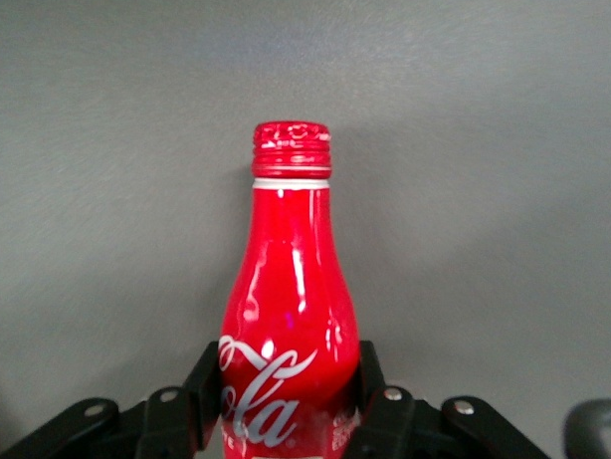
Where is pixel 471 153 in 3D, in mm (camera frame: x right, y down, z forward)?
(79, -36, 182)

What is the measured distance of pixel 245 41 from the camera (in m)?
0.17

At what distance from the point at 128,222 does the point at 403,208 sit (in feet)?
0.42

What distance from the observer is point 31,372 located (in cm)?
18.4

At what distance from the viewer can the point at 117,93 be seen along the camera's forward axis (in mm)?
171

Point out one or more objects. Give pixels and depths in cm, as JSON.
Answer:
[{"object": "bottle", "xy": [288, 308], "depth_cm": 11.9}]

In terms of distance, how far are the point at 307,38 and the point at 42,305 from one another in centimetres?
17.5

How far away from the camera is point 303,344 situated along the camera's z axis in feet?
0.39

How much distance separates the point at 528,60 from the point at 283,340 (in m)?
0.17

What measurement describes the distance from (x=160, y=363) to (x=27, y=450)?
102 millimetres

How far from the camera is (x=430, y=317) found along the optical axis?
191 mm

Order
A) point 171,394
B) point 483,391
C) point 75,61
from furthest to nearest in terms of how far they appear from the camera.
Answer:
point 483,391 → point 75,61 → point 171,394

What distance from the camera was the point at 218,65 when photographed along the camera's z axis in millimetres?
171

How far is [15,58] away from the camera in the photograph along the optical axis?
0.547 feet

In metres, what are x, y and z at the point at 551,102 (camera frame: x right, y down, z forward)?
(0.118, -0.061, 0.181)

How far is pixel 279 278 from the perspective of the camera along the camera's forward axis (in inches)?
4.79

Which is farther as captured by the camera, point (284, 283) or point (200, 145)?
point (200, 145)

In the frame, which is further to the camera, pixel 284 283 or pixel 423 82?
pixel 423 82
